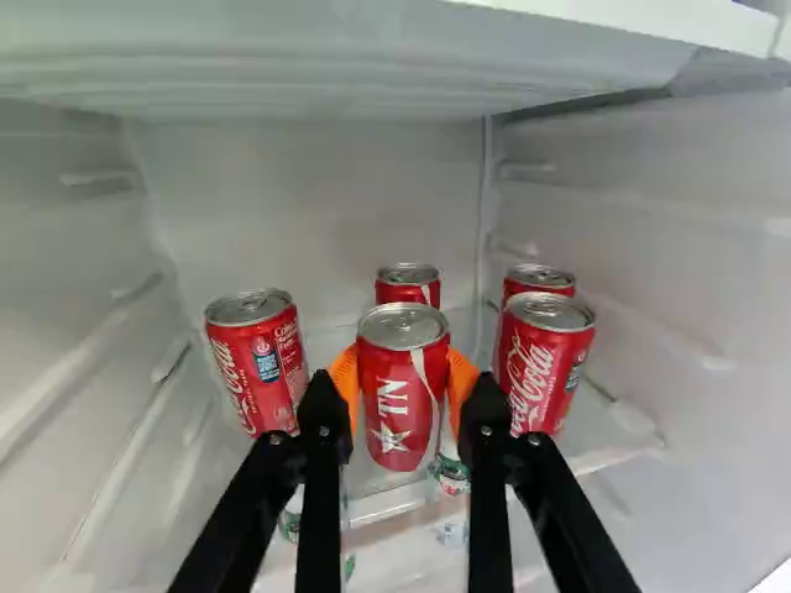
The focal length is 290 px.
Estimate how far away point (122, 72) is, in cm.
10.8
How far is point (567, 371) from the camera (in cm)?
18.2
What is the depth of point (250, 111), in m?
0.214
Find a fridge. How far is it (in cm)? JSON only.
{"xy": [202, 151], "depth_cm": 28.1}
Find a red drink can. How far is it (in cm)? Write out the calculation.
Position in the image: (523, 277)
Endpoints: (503, 287), (573, 275)
Span in the image = sqrt((573 - 503)^2 + (287 - 275)^2) = 71 px
True span: about 5.8 cm
Depth = focal length * true span / span in the image = 290 * 5.8 / 71 = 23.7 cm
